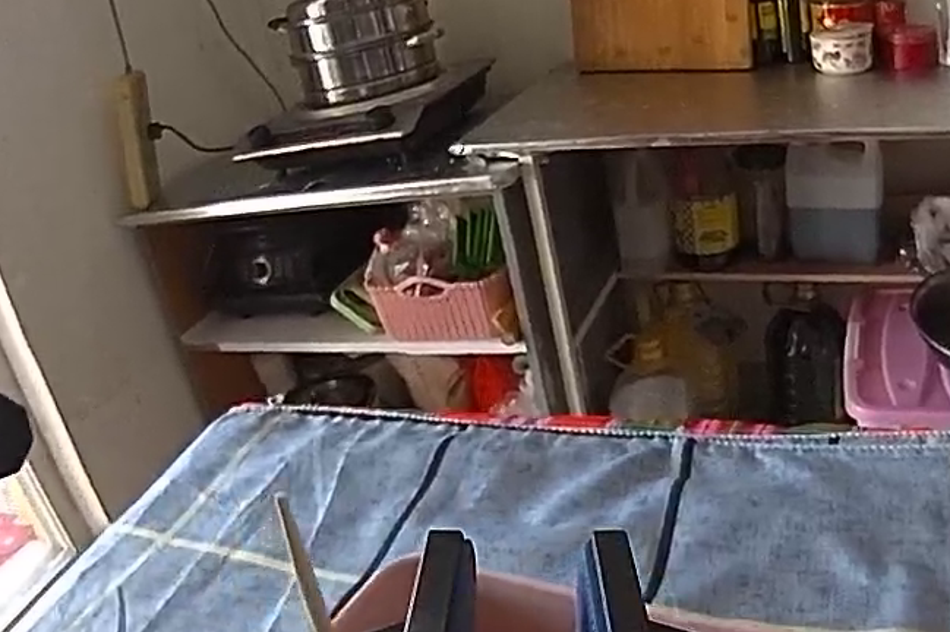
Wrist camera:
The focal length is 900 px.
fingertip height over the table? 233 mm
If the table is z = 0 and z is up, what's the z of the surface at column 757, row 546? 0 mm
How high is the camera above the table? 324 mm
